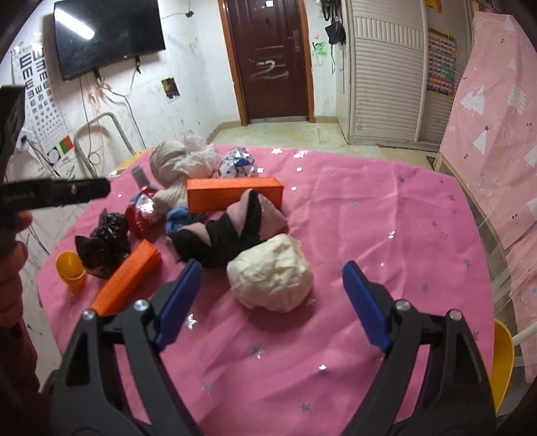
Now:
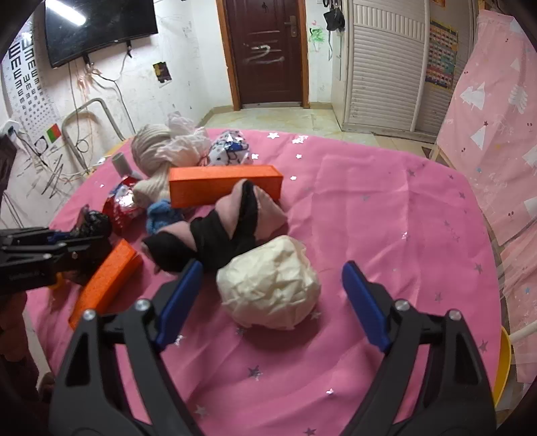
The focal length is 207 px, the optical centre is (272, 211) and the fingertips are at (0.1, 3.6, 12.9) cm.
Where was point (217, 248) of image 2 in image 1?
[228, 244]
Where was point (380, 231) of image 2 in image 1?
[369, 231]
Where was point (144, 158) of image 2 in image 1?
[162, 171]
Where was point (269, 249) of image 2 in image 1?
[270, 243]
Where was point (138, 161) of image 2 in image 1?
[157, 173]
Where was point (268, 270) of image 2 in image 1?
[269, 258]
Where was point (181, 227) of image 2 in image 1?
[198, 227]
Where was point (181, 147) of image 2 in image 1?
[195, 161]
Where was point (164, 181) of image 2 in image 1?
[181, 191]
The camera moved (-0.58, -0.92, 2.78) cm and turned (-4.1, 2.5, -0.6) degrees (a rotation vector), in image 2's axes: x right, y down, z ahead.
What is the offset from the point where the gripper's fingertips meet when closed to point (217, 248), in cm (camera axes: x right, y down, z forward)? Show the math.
Match in image 1: (228, 244)
Lens distortion: small
Without the rotation = (228, 244) rotated by (4.1, -2.5, 0.6) degrees = (219, 229)
Shift in y = 229 - 248 = -19 px
Pixels from centre = 229 - 211 = 18 px
Depth = (focal length * move down - pixels from centre * move ahead) / shift = (207 * (-0.92) - 18 * 2.78) / (-19) = (-190.44 - 50.04) / (-19) = -240.48 / (-19) = 12.7 cm
Right of the camera: about -3.5 cm
Down from the camera: about 2.3 cm
Offset = (right, down, depth) - fingertips = (-3.5, 2.3, 12.7) - (0.1, 3.6, 12.9) = (-3.6, -1.3, -0.2) cm
Is that point where the fingertips would close? maybe
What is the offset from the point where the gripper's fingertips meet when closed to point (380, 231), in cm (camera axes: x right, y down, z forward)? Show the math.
Match in image 1: (369, 231)
Lens distortion: too large to triangulate
Depth: about 15.0 cm
Right of the camera: about 8.7 cm
Down from the camera: about 1.6 cm
Offset = (right, down, depth) - fingertips = (8.7, 1.6, 15.0) - (0.1, 3.6, 12.9) = (8.6, -2.0, 2.1) cm
Is that point where the fingertips would close? no
